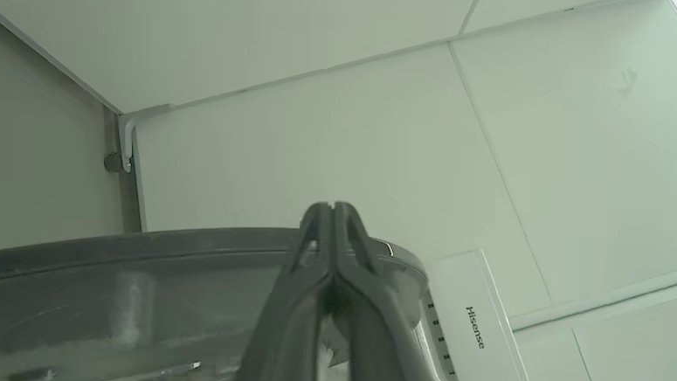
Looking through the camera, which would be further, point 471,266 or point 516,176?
point 516,176

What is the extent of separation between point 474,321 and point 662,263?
709mm

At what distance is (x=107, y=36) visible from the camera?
823 millimetres

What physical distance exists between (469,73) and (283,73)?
1.568 feet

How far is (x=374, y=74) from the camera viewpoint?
109.2cm

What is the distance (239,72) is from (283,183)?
295mm

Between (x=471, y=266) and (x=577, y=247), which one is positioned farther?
(x=577, y=247)

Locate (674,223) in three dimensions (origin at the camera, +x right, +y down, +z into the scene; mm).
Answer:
(772, 75, 994)

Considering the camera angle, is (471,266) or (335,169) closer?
(471,266)

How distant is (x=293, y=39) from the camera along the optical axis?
0.96 meters

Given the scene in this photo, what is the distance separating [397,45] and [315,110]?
270mm

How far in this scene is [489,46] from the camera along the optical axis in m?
1.09

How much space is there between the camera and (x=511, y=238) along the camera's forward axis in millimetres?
1003

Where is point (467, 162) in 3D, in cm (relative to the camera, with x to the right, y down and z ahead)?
(31.2, -6.9, 103.9)

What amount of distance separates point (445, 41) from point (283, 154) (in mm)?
518

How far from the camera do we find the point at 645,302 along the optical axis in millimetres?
968

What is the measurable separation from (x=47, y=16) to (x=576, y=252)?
1198 mm

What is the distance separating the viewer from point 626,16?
109.4 cm

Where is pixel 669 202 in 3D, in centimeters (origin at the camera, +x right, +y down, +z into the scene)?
(77.0, 2.7, 100.3)

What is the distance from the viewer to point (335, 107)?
3.542 ft

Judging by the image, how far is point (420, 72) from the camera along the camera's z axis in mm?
1089
